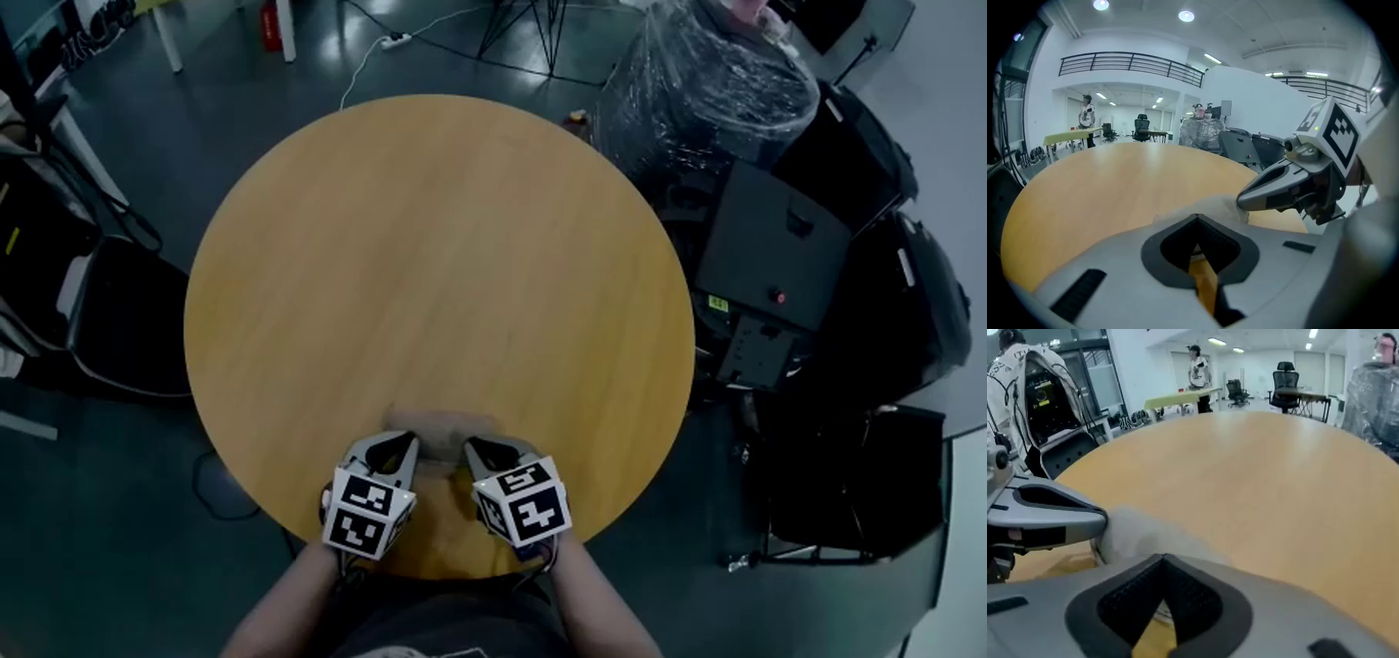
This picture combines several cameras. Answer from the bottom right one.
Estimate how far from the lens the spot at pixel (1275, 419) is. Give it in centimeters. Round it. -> 56 cm
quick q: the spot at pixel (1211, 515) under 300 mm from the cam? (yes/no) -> Yes
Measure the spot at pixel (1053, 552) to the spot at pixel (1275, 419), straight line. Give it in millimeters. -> 774 mm
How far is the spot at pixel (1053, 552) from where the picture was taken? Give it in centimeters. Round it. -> 17 cm
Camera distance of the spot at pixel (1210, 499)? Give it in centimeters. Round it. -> 25 cm
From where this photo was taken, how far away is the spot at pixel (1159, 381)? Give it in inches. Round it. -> 171 in
